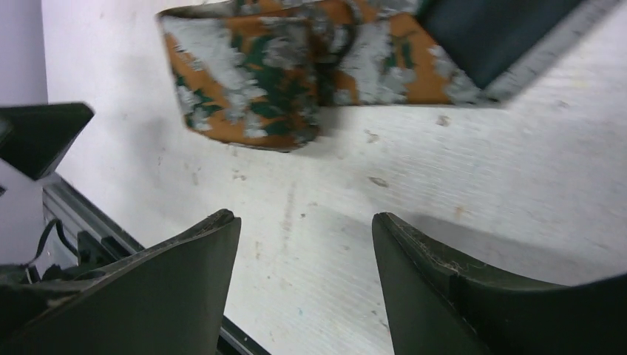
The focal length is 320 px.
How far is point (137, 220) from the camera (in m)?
0.36
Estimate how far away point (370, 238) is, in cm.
17.9
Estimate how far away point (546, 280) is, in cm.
13.0
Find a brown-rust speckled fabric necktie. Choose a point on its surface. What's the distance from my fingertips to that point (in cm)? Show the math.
Where the fingertips would meet: at (304, 216), depth: about 14.9 cm
Brown-rust speckled fabric necktie: at (275, 58), depth: about 14.6 cm
Ahead = object depth - fingertip depth = 14.6 - 14.9 = -0.3 cm
Right of the fingertips: about -1.3 cm
Down from the fingertips: about -7.2 cm
Distance = sqrt(ahead^2 + right^2 + down^2) = sqrt((-0.3)^2 + (-1.3)^2 + (-7.2)^2) = 7.3 cm
